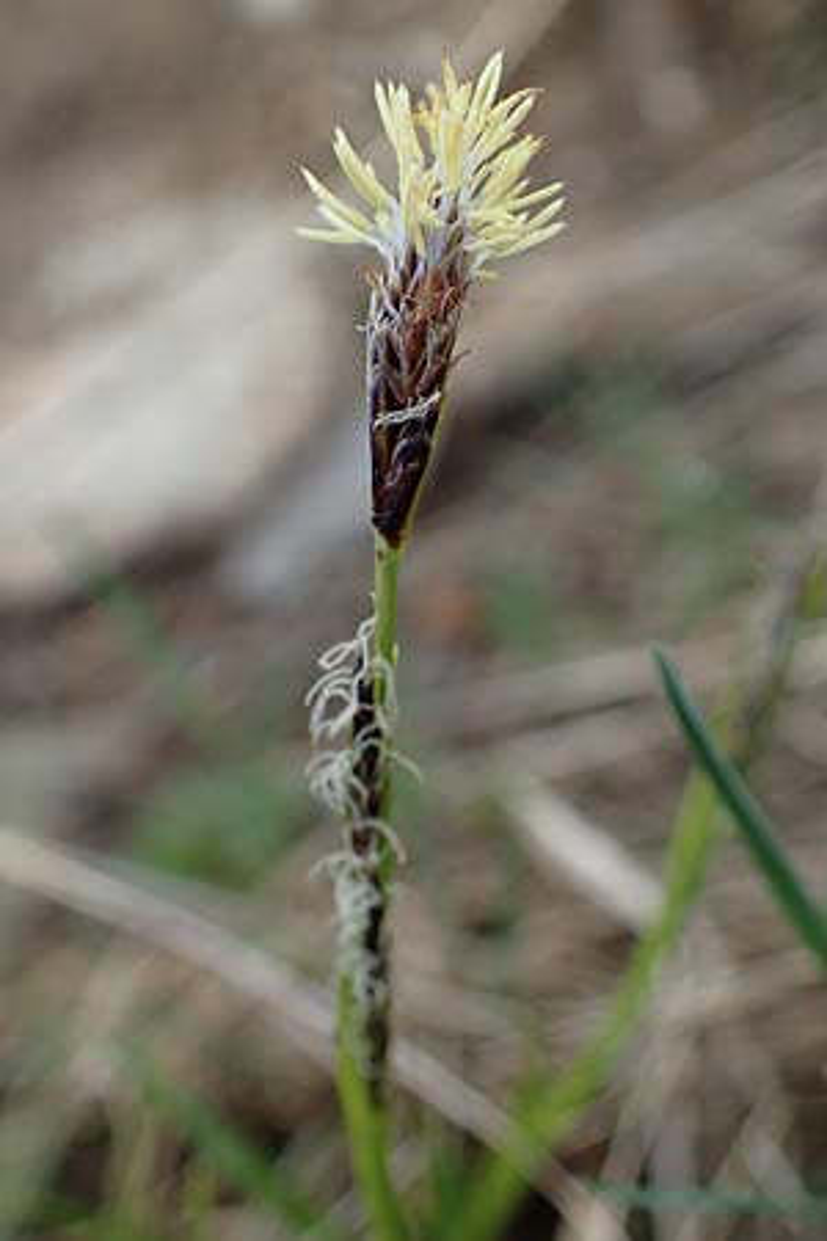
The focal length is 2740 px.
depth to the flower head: 0.11 metres
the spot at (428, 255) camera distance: 0.11 metres
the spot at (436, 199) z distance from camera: 0.11 metres
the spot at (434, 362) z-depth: 0.11 metres
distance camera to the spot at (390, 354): 0.11 metres
